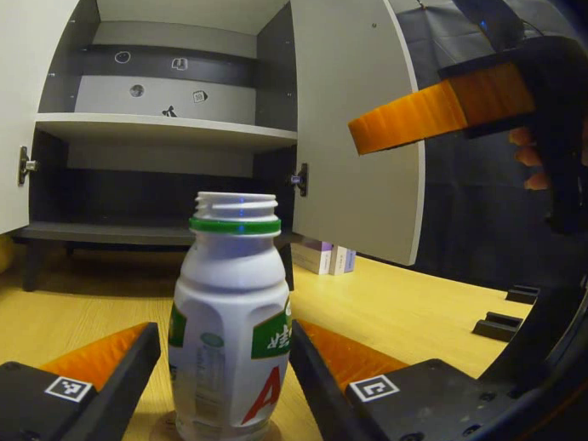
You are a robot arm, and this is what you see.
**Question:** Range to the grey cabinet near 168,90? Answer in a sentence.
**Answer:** The grey cabinet near 168,90 sits about 579 mm away.

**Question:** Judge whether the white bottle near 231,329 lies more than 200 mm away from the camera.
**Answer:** No.

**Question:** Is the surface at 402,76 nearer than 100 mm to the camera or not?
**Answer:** No.

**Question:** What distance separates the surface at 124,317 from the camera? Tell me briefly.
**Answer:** About 323 mm from the camera.

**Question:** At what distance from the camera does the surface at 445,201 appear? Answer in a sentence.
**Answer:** I'd estimate 975 mm.

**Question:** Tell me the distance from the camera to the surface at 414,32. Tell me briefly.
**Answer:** Roughly 903 mm from the viewpoint.

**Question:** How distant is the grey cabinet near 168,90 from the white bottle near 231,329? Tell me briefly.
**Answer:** Estimated: 711 mm.

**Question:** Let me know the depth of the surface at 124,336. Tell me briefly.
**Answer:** Looks like 109 mm.

